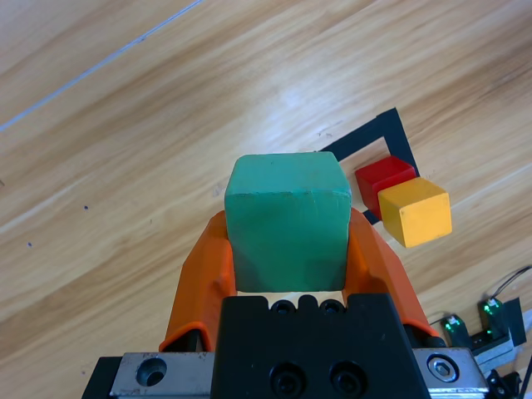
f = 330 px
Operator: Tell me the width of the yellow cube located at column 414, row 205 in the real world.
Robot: 5.5 centimetres
